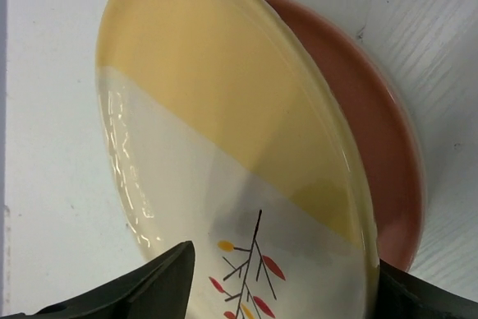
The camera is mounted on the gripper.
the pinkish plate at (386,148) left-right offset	5.6 centimeters to the right
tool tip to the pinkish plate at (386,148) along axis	3.3 centimeters
